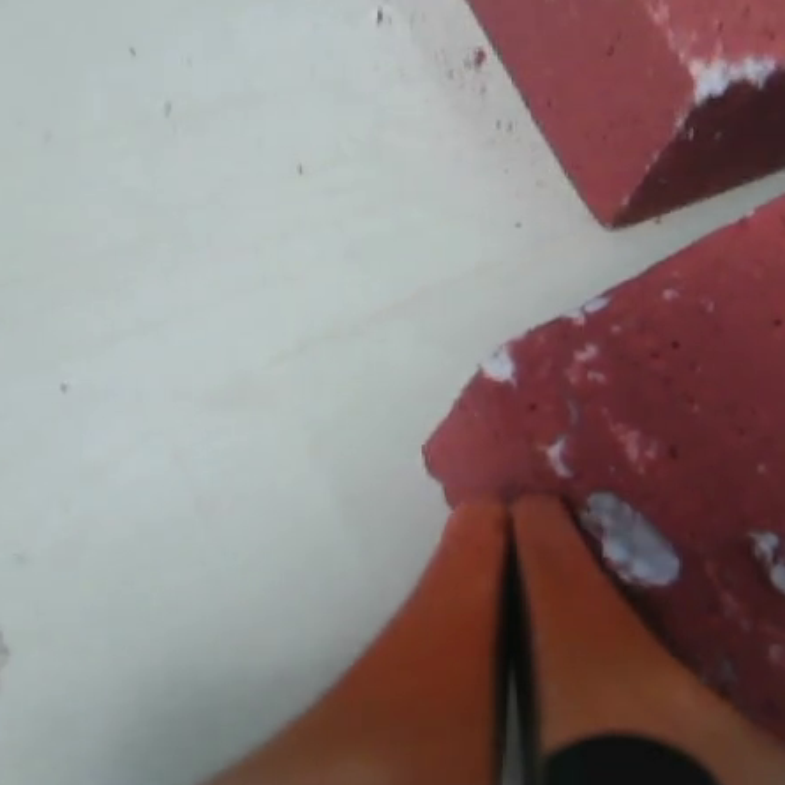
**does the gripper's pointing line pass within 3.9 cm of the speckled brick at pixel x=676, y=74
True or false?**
false

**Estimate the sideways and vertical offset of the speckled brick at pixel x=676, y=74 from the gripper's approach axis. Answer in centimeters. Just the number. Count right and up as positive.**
(3.1, 6.0)

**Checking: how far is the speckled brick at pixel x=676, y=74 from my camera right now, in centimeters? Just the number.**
16.1

